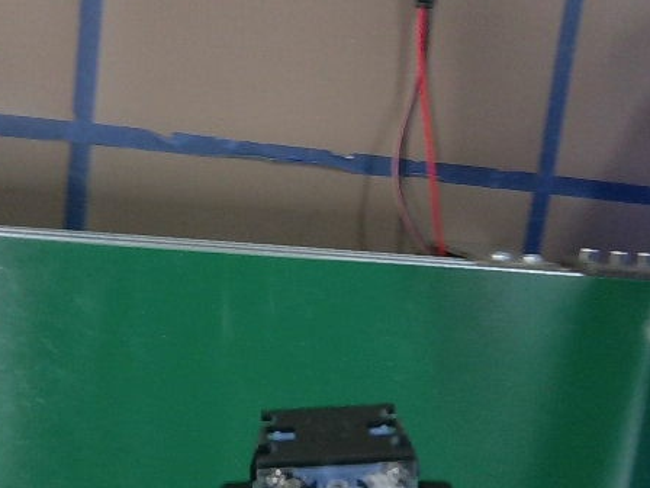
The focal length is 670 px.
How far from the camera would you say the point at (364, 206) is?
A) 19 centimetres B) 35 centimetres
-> B) 35 centimetres
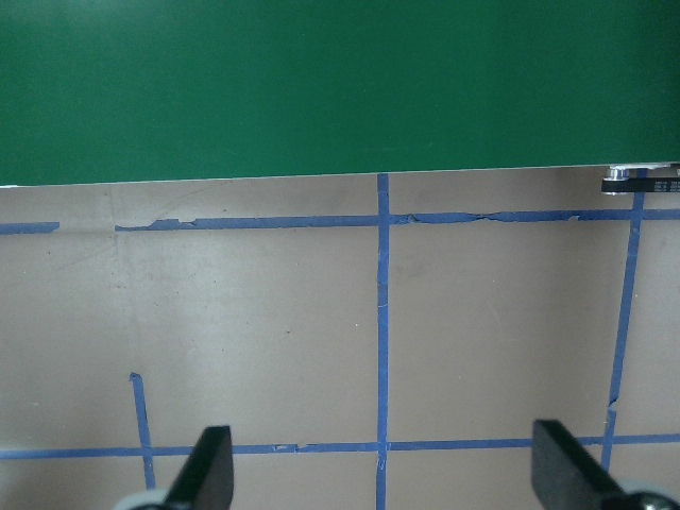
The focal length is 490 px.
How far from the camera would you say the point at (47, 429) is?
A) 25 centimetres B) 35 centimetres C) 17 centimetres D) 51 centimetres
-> D) 51 centimetres
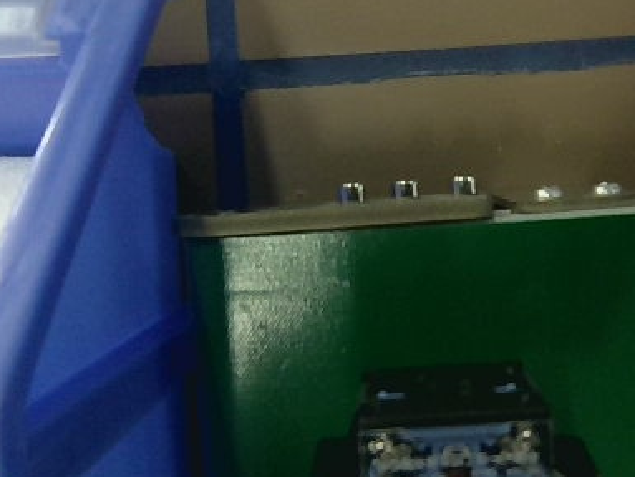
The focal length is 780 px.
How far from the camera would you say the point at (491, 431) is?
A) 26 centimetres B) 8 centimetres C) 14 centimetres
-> C) 14 centimetres
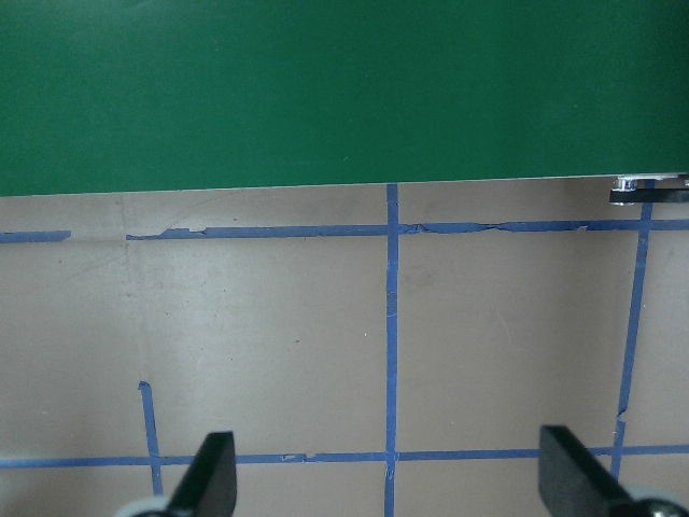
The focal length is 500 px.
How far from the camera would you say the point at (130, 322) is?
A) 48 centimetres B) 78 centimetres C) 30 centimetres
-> A) 48 centimetres
